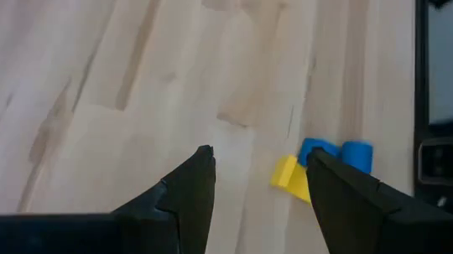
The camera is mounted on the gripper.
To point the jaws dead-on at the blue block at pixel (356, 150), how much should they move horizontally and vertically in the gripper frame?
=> 10.9cm to the right and 7.5cm down
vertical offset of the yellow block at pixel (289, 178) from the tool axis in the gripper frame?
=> 9.2cm down
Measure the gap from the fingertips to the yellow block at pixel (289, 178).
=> 15.7cm
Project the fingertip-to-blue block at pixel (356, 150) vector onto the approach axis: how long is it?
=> 14.5cm
